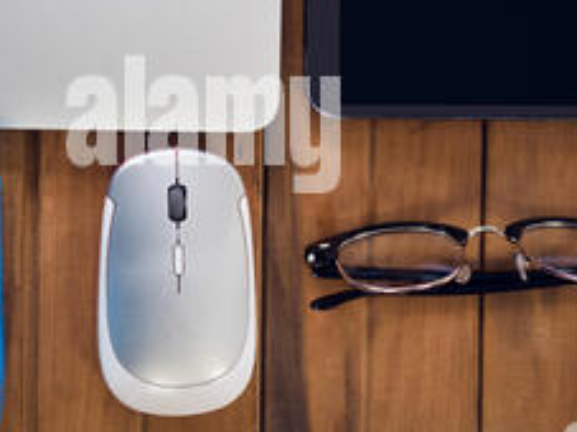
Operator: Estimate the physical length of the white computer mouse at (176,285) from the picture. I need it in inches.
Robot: 3.9 in
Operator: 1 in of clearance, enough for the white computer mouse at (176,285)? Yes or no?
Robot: no
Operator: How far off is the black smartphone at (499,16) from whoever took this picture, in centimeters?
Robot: 30.6 cm
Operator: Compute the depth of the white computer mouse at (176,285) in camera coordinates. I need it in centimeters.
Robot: 28.6 cm
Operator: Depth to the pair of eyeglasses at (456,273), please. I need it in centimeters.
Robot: 31.6 cm
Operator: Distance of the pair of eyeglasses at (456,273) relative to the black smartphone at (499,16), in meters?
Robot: 0.105 m
